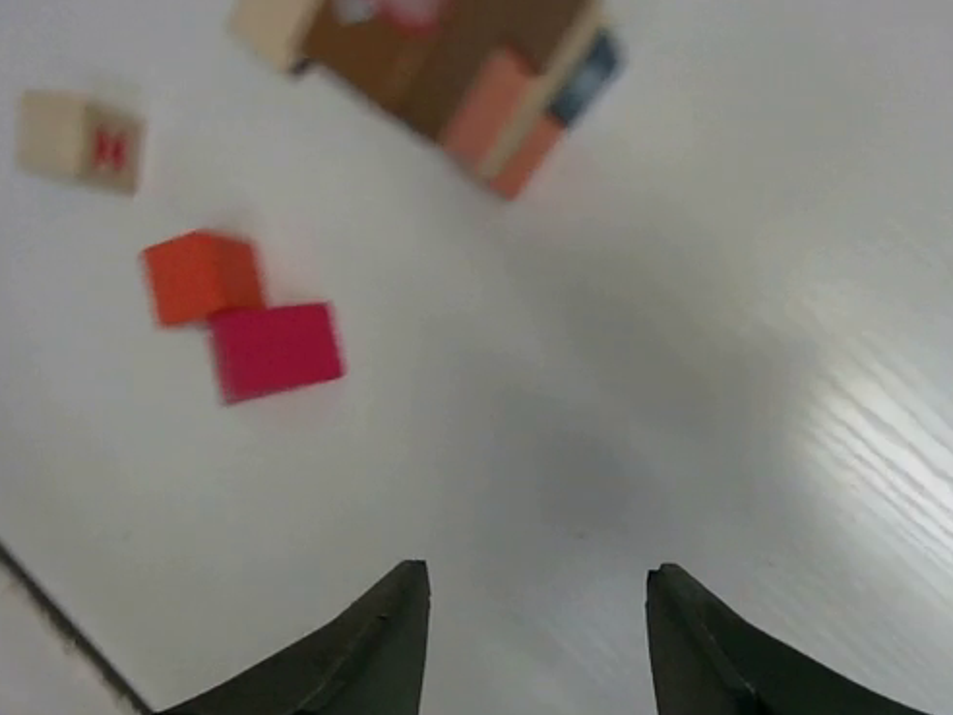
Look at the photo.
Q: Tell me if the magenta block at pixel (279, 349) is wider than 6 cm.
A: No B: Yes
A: A
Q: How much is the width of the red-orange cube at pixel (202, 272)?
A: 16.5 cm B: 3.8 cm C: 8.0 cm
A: B
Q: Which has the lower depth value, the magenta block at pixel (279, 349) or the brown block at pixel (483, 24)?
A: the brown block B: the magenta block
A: A
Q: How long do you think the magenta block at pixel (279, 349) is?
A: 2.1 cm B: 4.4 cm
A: B
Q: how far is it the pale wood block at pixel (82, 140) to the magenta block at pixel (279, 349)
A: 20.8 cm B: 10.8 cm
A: B
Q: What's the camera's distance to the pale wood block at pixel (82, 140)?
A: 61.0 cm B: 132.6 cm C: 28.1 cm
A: C
